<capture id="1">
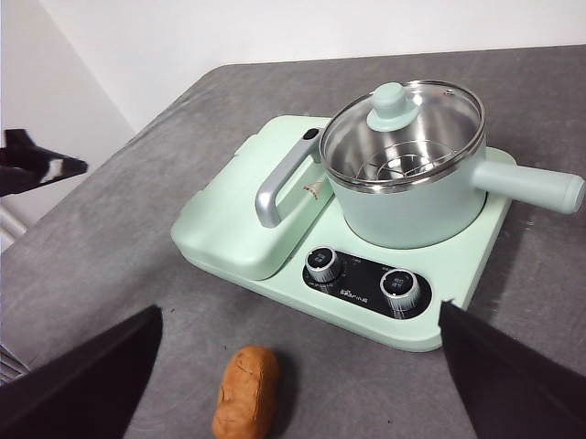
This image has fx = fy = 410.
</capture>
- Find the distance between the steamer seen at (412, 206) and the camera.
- About 0.365m from the camera.
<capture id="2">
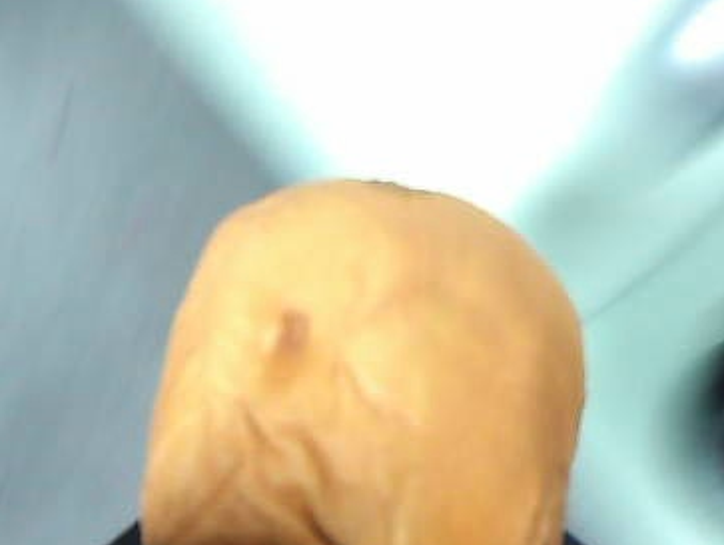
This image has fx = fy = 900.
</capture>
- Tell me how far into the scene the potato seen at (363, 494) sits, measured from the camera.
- The depth is 0.083m.
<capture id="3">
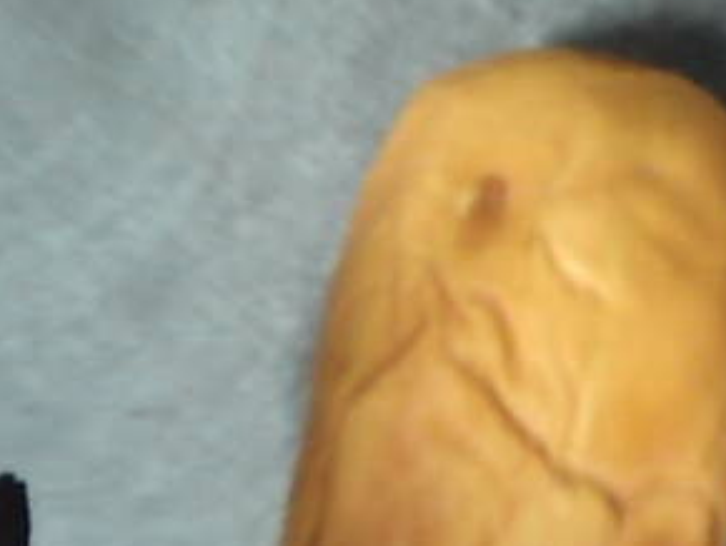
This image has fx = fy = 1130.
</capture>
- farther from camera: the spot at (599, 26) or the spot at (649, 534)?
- The spot at (599, 26), I'd say.
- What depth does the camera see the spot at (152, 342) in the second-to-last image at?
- Its depth is about 0.289m.
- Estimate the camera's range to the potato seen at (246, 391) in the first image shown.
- It's roughly 0.375m from the lens.
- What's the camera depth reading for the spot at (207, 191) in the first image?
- Maybe 0.544m.
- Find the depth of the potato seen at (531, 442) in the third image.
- The depth is 0.099m.
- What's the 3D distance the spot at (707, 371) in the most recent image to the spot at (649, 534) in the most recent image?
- About 0.015m apart.
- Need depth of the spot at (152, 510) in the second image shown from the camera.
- Depth: 0.091m.
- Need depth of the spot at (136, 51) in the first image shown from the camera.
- 1.244m or so.
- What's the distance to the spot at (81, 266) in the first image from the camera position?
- It's about 0.677m away.
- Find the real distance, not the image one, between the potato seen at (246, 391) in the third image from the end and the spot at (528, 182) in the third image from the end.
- ~0.301m
